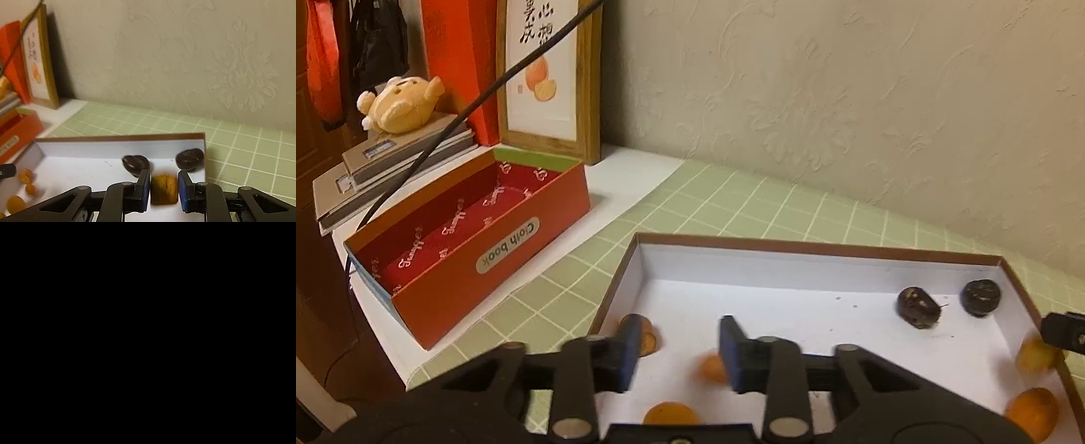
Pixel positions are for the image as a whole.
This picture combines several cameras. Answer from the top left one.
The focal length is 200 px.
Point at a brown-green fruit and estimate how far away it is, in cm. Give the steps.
Location: (164, 189)
Endpoints: (164, 172), (164, 205)
Apparent size = 205 - 172 = 33 px
Physical size ≈ 2.1 cm
Depth = focal length · physical size / apparent size = 200 · 2.1 / 33 = 12.7 cm
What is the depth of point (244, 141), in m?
0.295
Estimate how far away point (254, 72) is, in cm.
29.7
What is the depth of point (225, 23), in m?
0.279
